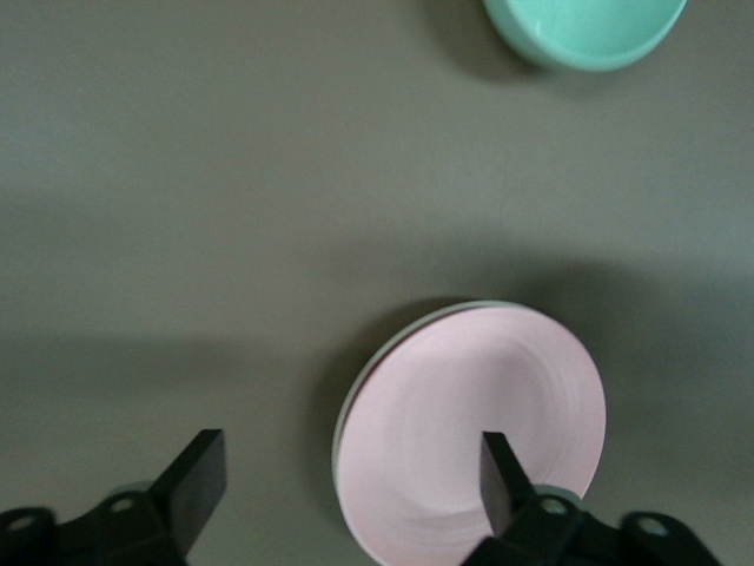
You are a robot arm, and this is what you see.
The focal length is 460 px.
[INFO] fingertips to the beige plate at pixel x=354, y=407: 10.7 centimetres
